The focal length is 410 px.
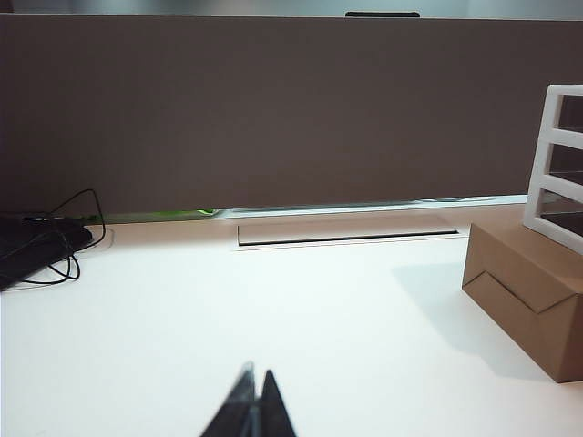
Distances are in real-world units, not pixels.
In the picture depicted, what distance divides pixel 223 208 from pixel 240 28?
12.10 inches

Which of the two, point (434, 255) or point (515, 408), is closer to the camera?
point (515, 408)

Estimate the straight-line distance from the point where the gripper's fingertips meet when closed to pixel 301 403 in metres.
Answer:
0.28

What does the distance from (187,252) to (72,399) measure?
306mm

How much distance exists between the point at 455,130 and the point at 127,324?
63.6 cm

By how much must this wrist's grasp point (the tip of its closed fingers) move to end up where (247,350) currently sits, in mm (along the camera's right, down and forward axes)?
(-43, 94, 322)

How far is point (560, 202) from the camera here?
45.3cm

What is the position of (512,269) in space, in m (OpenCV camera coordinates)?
(0.218, 0.051, 0.425)

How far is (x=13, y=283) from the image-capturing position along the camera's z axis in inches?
21.49

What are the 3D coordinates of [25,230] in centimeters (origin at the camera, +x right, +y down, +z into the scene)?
(-42.6, 1.7, 64.6)

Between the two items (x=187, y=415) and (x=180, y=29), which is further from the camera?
(x=180, y=29)

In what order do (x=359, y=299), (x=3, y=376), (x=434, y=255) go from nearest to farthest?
(x=3, y=376) → (x=359, y=299) → (x=434, y=255)

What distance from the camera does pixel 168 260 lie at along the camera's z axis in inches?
24.29

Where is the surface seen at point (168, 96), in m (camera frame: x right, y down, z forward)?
(-0.217, -0.204, 0.688)

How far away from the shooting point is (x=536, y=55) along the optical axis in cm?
73.7

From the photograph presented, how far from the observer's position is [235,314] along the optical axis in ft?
1.57

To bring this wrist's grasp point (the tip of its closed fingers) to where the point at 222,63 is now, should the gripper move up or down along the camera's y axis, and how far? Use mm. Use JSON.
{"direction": "up", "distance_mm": 294}

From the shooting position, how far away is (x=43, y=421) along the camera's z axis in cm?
33.6

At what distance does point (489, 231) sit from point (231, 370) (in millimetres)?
316

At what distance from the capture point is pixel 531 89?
0.76 metres

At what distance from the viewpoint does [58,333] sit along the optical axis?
449 mm

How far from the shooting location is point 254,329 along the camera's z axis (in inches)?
17.82

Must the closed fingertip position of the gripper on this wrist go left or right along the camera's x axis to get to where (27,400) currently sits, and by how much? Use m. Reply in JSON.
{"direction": "left", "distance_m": 0.226}

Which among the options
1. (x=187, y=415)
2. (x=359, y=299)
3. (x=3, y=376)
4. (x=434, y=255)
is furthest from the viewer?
(x=434, y=255)

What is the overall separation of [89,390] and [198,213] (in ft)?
1.46

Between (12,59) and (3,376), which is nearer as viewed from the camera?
(3,376)

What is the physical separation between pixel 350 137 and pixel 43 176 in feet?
1.76
